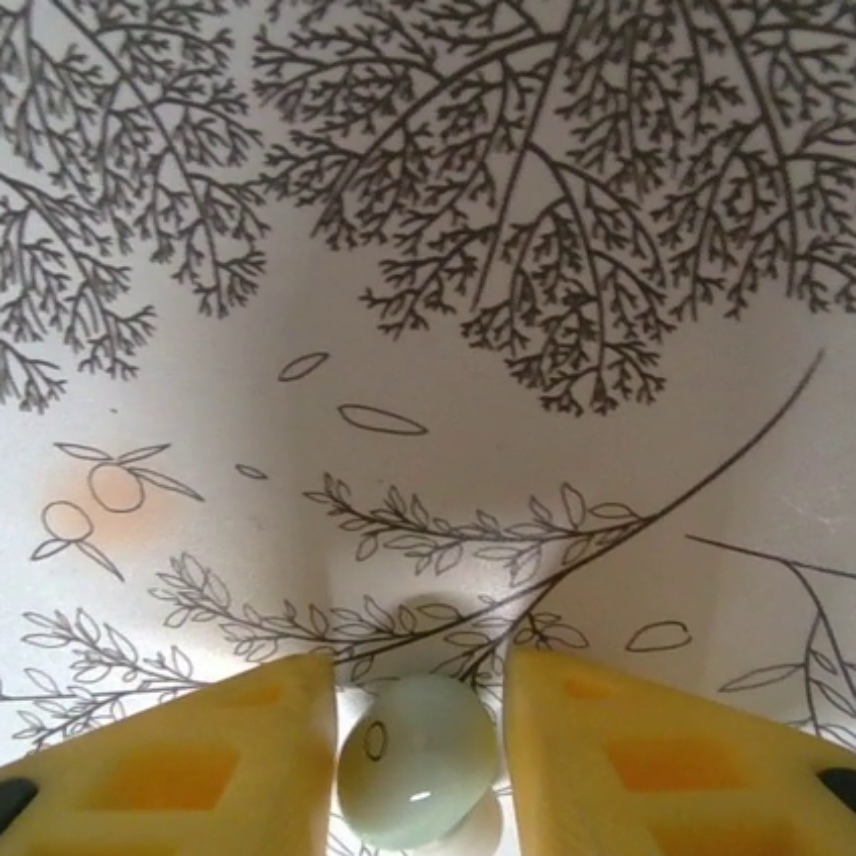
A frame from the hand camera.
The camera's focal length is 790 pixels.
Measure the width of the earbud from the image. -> 2 cm
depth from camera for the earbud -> 8 cm
